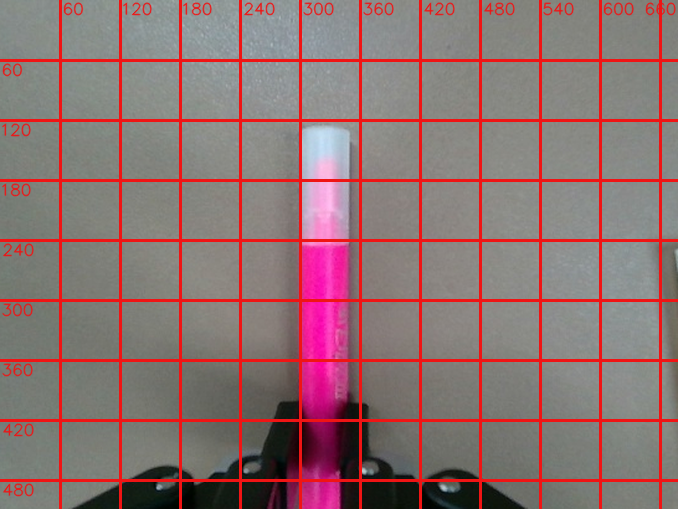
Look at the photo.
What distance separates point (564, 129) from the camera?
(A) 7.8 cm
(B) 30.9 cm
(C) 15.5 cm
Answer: (C)
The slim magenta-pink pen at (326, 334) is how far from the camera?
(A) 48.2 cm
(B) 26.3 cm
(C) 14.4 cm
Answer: (C)
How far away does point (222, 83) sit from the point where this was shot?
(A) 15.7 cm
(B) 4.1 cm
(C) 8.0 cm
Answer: (A)
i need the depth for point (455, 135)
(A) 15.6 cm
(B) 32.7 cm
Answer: (A)
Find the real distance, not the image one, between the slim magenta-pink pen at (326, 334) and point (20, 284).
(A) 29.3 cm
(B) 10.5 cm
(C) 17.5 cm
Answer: (B)
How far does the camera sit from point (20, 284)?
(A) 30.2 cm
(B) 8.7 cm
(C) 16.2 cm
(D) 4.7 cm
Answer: (C)
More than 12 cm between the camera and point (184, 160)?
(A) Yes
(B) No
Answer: (A)
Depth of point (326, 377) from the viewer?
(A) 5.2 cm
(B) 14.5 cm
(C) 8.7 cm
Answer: (B)
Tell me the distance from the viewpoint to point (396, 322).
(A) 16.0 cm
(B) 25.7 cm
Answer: (A)
